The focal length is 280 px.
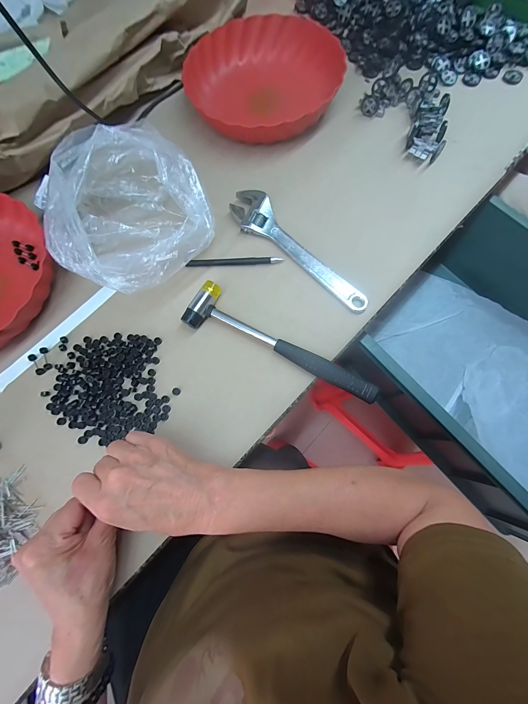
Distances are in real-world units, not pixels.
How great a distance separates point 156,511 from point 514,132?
2.254 feet

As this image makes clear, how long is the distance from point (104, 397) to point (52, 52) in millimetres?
497

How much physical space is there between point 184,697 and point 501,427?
0.60 meters

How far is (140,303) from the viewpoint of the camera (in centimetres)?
38.4

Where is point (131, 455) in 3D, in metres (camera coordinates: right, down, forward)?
(-0.117, 0.091, 0.247)

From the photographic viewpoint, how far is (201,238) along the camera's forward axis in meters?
0.35

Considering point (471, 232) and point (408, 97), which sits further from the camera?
point (471, 232)

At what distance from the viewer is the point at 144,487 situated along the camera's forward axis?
0.773ft

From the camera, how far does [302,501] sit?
0.26 m

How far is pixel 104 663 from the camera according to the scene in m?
0.26

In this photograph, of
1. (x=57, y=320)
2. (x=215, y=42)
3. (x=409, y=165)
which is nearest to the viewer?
(x=57, y=320)

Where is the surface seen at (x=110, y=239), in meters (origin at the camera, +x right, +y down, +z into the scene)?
(-0.211, -0.155, 0.388)

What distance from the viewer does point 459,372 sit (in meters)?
0.56

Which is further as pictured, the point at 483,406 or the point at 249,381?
the point at 483,406

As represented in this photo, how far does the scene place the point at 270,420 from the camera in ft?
1.08

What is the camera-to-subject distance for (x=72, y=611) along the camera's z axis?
0.777 feet

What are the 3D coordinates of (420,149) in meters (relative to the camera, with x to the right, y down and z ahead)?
(0.231, -0.299, 0.416)

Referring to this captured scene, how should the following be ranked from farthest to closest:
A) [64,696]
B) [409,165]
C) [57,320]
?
[409,165] → [57,320] → [64,696]

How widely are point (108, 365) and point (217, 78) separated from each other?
1.711 ft

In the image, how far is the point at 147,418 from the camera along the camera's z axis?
33.3cm

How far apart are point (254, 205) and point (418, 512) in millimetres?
410

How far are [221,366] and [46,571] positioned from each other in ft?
0.78

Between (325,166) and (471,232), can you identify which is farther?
(471,232)
